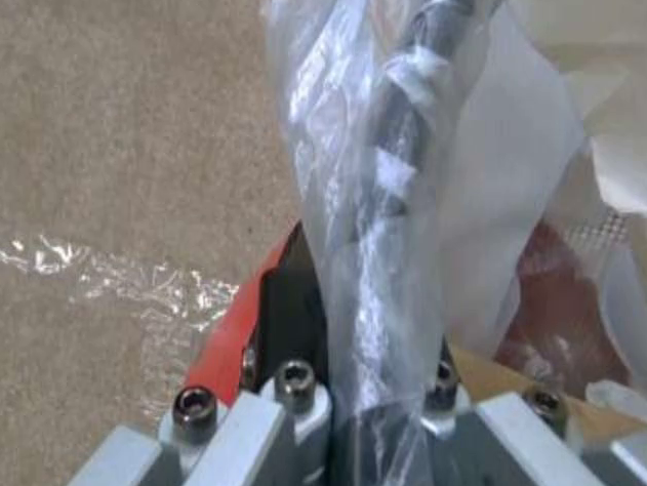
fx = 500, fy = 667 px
What distance separates the surface at x=102, y=245 from the surface at x=103, y=190, in mm? Roughly is fine. Answer: Around 45 millimetres.
Is the surface at x=38, y=8 less than 760 millimetres out from the lens? Answer: Yes.
From the camera, how far is the surface at x=52, y=278, in mm? Roughly is fine. Answer: Around 429 millimetres.
How much distance lies between the surface at x=352, y=94 and the surface at x=31, y=370, point to point, in mm? Roughly is fine. Answer: Around 386 millimetres.
How far does the camera sit from the surface at x=102, y=245, in mm? Roughly is fine. Answer: Around 457 millimetres.
